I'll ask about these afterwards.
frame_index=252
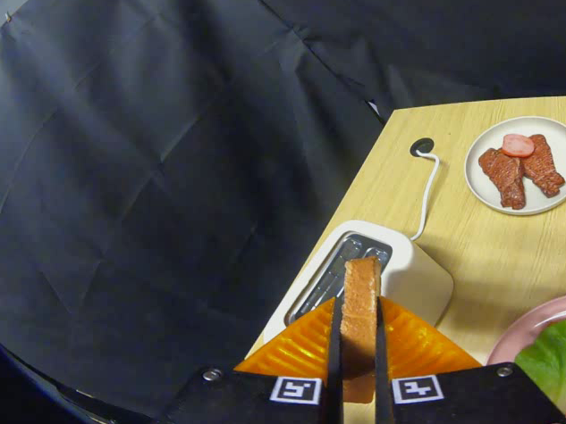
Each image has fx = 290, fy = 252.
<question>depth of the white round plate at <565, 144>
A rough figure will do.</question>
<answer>288 mm</answer>
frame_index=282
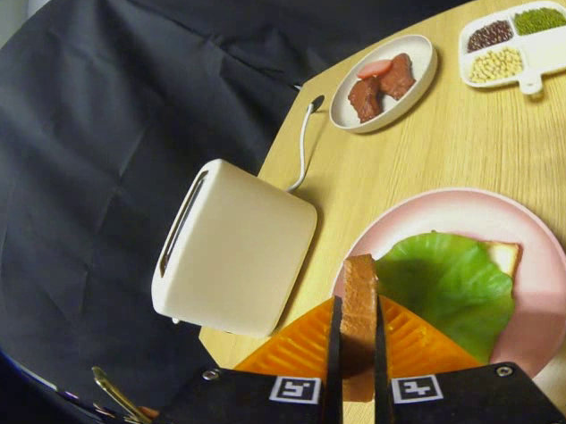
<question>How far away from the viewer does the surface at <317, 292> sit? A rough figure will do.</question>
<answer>325 mm</answer>
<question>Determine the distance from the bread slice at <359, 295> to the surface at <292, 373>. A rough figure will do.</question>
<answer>53 mm</answer>
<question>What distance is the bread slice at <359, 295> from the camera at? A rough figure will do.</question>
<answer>122 mm</answer>
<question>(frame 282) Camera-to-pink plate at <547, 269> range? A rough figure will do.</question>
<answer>121 mm</answer>
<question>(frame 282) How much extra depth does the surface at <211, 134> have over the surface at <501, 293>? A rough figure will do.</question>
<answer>904 mm</answer>
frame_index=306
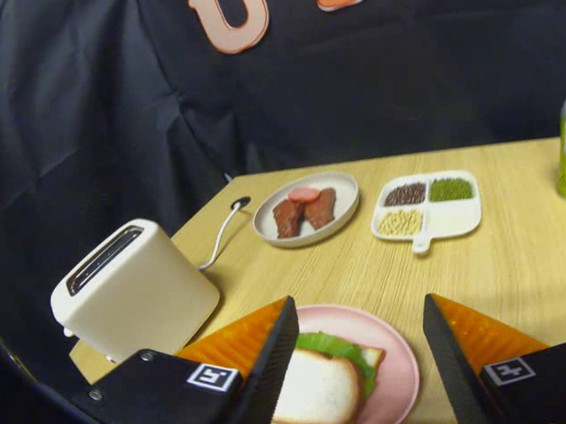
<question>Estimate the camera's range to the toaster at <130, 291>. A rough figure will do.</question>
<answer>302 mm</answer>
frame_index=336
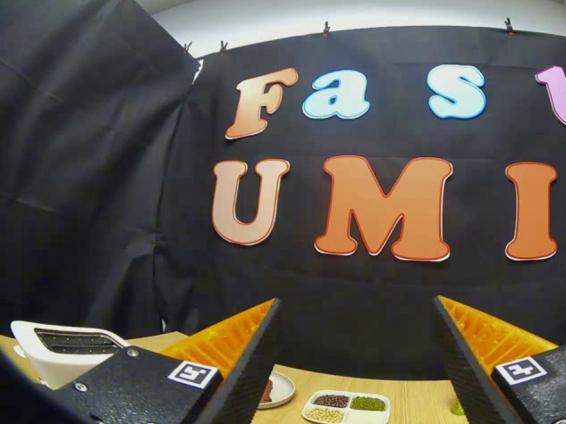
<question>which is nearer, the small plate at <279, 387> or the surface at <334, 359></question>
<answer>The small plate at <279, 387></answer>
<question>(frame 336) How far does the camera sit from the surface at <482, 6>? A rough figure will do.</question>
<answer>906 mm</answer>
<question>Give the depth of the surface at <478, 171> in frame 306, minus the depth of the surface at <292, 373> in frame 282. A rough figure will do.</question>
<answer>333 mm</answer>
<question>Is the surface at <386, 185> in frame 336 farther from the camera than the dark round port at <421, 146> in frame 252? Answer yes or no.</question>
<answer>Yes</answer>
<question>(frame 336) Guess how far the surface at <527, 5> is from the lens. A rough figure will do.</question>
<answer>788 mm</answer>
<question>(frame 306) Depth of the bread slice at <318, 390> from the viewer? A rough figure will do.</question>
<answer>208 mm</answer>
